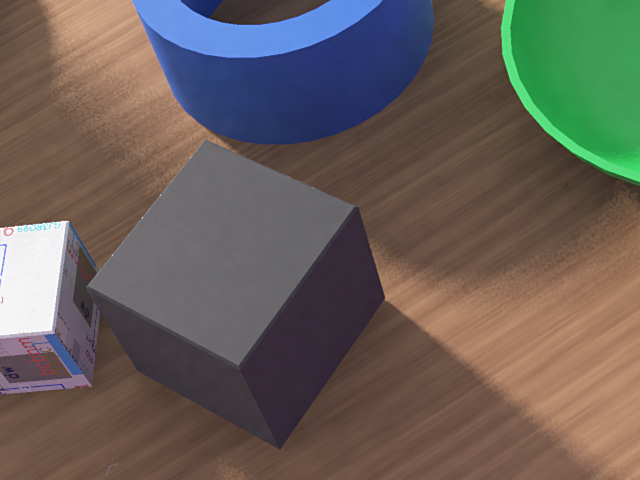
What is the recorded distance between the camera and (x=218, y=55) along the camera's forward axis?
464 mm

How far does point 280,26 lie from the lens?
466 mm

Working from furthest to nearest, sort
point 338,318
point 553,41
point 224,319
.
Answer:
point 553,41 > point 338,318 > point 224,319

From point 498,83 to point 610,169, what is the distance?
82 mm

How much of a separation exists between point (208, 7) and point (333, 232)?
16.5cm

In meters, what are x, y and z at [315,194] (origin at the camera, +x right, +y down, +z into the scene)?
(-0.001, -0.014, 0.417)

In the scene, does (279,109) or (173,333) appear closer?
(173,333)

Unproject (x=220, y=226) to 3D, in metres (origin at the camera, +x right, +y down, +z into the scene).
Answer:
(-0.030, -0.004, 0.417)

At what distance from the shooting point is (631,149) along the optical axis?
18.18 inches

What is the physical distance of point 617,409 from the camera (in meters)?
0.419

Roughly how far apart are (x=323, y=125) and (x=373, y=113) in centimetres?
1.9

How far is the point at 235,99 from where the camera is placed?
48.3cm

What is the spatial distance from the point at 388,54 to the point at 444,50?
3.5cm

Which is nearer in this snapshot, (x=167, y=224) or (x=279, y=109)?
(x=167, y=224)

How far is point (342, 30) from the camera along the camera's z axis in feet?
1.508

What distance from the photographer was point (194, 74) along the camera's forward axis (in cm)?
48.1

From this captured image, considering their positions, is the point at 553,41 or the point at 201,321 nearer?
the point at 201,321

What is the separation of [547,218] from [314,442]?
0.355 feet

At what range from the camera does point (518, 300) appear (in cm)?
44.6

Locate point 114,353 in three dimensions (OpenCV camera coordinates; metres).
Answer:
(-0.069, 0.038, 0.464)

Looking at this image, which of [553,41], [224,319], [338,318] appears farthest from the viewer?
[553,41]

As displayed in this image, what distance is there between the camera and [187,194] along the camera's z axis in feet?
1.398

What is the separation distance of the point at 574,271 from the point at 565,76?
2.88 inches
